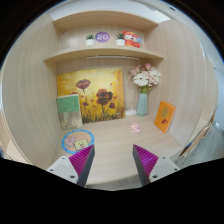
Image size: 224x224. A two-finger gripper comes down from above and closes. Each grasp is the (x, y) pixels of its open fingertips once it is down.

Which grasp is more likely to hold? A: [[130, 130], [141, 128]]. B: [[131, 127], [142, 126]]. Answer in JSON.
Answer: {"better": "A", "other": "finger_hits_object"}

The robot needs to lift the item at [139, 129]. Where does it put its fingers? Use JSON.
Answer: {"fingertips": [[129, 126], [141, 131]]}

